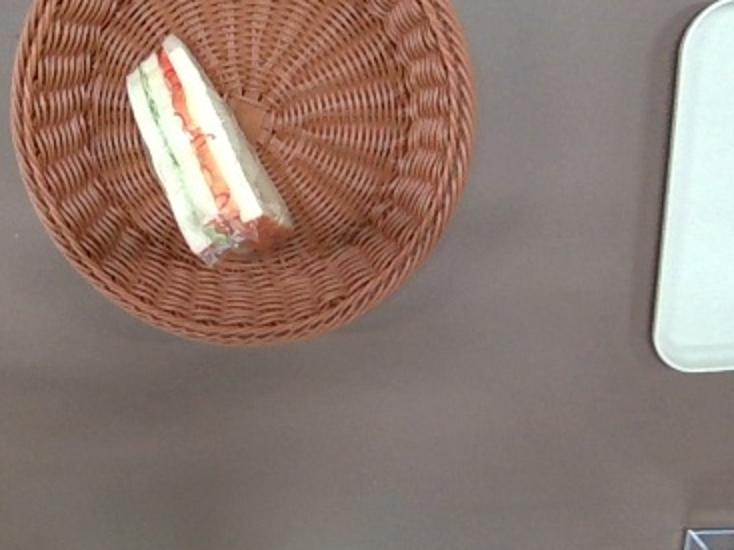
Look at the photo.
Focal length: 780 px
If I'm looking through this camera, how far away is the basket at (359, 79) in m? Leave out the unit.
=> 0.529
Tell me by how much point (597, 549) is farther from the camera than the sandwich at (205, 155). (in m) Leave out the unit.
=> 0.212
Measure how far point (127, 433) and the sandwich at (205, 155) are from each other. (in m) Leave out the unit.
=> 0.266
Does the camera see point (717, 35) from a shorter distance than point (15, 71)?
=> no
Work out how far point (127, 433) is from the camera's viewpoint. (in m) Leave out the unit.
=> 0.603
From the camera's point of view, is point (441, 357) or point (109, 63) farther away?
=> point (441, 357)
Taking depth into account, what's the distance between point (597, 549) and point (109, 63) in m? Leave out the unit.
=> 0.546
